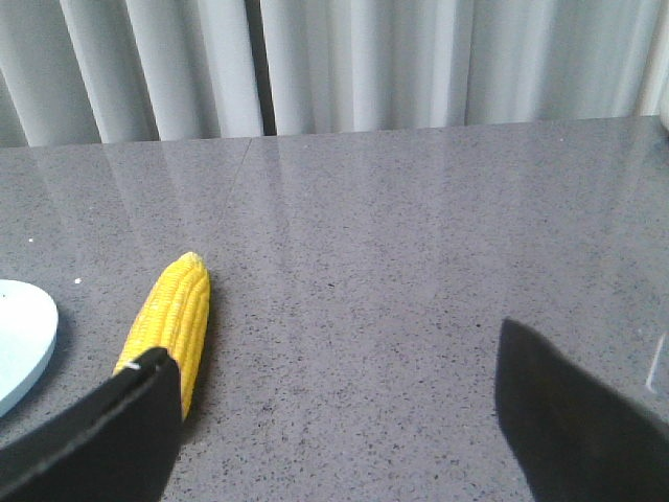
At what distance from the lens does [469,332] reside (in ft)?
1.271

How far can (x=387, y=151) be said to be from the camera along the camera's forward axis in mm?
680

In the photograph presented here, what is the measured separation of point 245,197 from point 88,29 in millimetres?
330

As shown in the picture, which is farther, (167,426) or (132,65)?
(132,65)

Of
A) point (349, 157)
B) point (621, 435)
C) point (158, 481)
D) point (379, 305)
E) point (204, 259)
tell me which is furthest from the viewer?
point (349, 157)

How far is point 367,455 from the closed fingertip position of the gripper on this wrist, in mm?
213

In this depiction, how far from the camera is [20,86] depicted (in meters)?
0.720

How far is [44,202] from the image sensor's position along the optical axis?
61.1 cm

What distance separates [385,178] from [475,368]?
0.305 m

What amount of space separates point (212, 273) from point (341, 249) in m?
0.122

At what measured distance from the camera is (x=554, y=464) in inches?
3.60

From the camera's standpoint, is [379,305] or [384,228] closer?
[379,305]

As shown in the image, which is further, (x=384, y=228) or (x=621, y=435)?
(x=384, y=228)

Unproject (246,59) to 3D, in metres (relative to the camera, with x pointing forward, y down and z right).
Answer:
(0.707, -0.246, -0.117)

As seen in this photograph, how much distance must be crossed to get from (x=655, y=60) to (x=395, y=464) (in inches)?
26.74

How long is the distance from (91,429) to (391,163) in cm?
58.9

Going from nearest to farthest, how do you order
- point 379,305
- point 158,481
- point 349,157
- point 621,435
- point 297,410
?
point 621,435, point 158,481, point 297,410, point 379,305, point 349,157

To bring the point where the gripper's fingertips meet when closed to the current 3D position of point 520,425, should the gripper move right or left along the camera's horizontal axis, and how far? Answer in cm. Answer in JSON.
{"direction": "right", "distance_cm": 3.5}

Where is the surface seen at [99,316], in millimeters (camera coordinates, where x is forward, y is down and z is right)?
(428, 64, -191)

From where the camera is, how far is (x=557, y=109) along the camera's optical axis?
749 mm

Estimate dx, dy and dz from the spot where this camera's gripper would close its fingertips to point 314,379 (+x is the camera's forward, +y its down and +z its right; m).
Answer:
(0.241, 0.065, -0.015)

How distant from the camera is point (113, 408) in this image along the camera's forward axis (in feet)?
0.283

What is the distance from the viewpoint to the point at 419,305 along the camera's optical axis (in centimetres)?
41.5

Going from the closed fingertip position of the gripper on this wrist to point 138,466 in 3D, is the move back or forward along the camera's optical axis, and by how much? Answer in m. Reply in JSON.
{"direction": "back", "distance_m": 0.023}

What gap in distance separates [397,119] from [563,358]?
696mm

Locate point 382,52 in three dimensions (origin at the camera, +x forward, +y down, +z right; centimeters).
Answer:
(70.2, -25.2, 6.9)

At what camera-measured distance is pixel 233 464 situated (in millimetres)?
306
